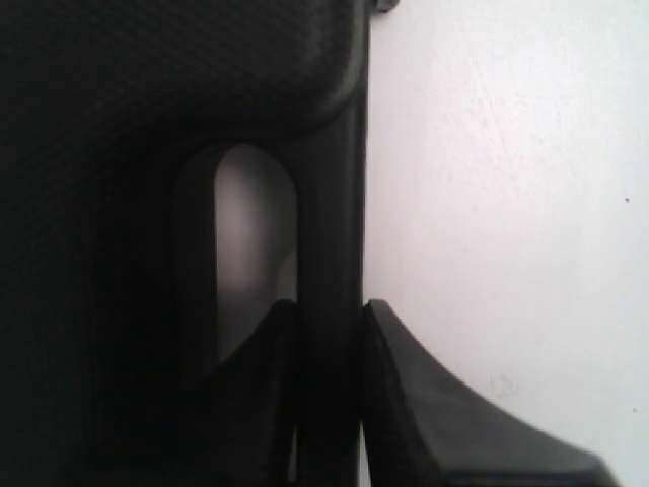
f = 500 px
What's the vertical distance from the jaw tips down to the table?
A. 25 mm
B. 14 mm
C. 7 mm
A. 25 mm

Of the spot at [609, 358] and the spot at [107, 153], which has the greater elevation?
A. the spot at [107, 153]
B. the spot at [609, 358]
A. the spot at [107, 153]

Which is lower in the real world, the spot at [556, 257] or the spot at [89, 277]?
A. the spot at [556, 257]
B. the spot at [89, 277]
A. the spot at [556, 257]

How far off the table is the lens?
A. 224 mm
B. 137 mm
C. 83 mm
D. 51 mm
B. 137 mm

